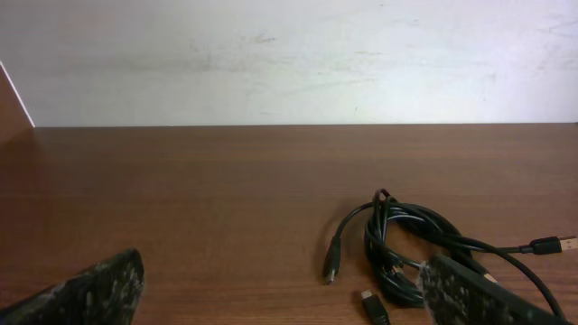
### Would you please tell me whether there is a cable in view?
Yes, there is a bundled black cable on the right side of the photo.

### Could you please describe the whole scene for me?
A tangle of black cabling with several connector ends lies on the right side of a brown wood-like surface, while the rest of that surface is mostly clear. Behind it is a pale wall with a few marks. Dark, textured gripper fingers show at the lower left and lower right edges.

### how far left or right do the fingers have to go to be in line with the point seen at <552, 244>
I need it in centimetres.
Right 29 cm.

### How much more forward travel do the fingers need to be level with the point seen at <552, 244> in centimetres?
17 cm.

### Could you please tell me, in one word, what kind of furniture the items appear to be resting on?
Table

